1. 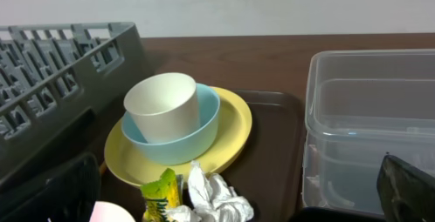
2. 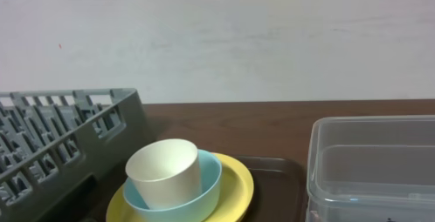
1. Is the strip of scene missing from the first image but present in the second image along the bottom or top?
Top.
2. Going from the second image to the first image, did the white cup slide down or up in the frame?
Up.
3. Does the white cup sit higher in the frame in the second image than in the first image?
No.
